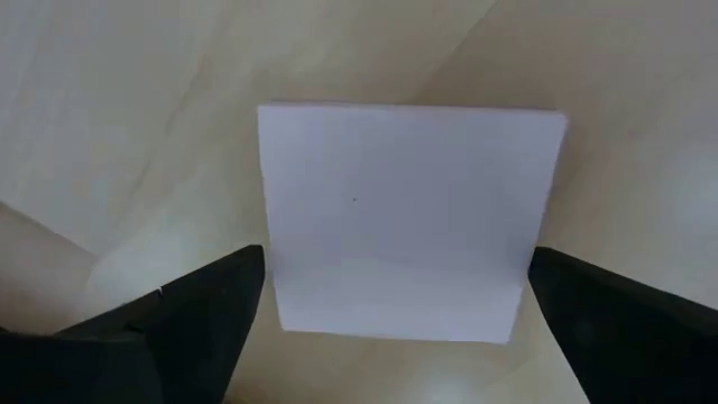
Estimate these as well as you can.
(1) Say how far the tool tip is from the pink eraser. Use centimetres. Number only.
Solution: 1.8
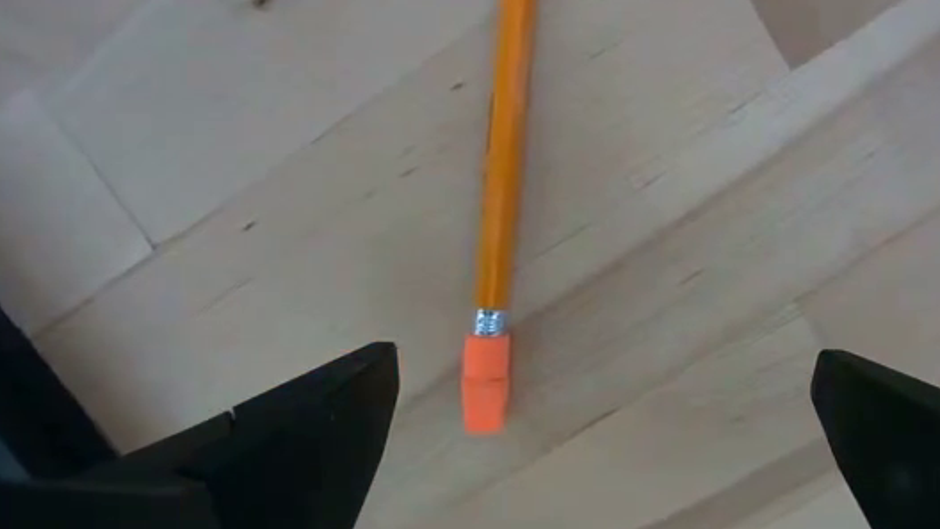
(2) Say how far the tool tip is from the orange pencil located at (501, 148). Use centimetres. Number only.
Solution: 5.6
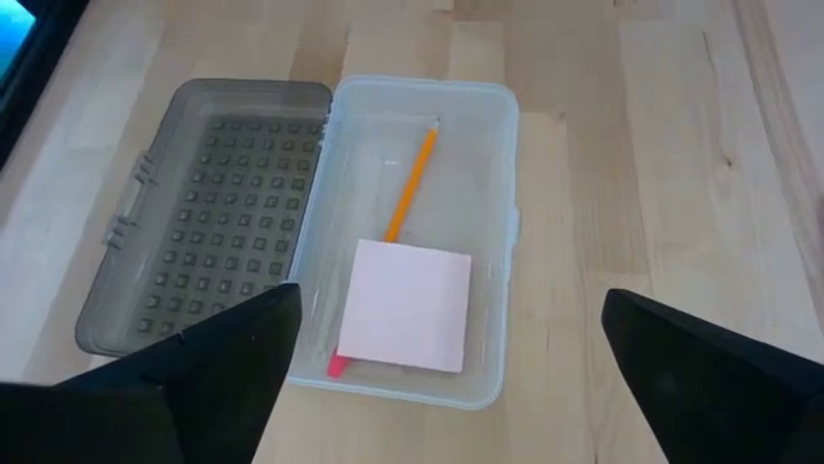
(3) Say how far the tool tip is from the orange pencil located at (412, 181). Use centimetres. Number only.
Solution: 20.9
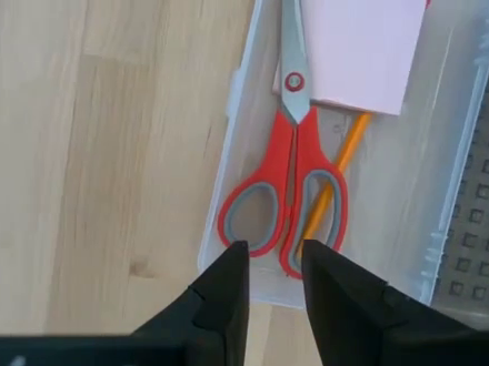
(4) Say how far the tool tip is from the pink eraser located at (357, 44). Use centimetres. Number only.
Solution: 16.3
